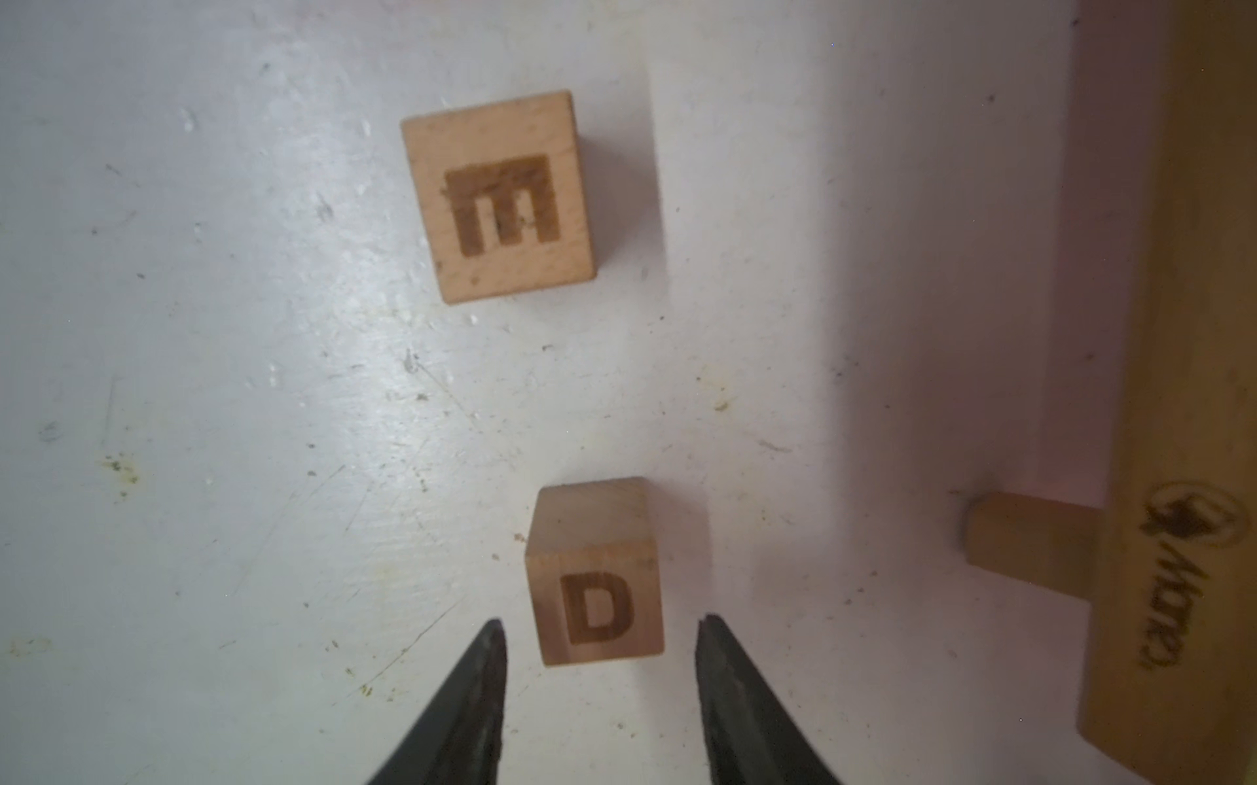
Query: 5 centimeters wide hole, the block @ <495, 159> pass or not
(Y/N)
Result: Y
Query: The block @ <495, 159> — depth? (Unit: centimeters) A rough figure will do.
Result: 8 centimeters
